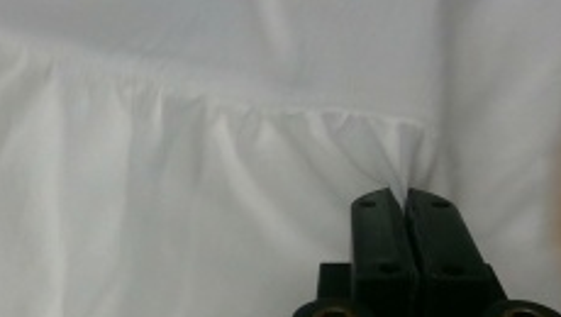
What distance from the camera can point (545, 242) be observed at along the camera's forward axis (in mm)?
155

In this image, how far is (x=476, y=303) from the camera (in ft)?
0.241

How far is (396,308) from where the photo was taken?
0.077 meters

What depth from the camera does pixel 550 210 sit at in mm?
161

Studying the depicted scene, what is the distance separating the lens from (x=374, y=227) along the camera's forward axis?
9.3 cm

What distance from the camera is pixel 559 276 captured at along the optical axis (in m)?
0.147

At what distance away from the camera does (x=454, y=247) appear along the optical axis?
0.083m

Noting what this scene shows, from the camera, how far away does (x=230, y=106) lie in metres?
0.189
